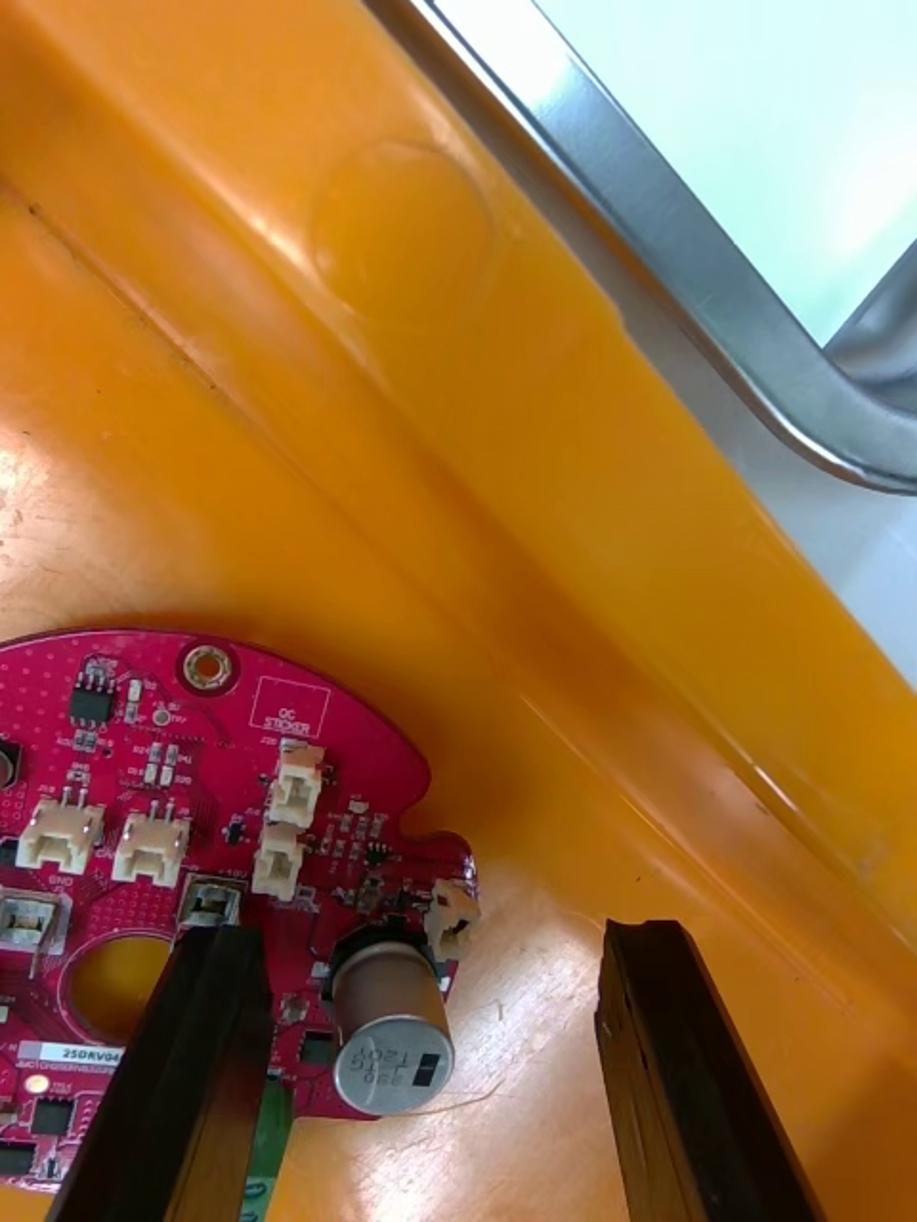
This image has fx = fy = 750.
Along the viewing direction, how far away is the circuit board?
9.8 cm

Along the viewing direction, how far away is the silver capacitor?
10.2 cm

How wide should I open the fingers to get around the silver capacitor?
1.5 cm

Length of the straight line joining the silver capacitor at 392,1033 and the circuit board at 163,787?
4.6 cm

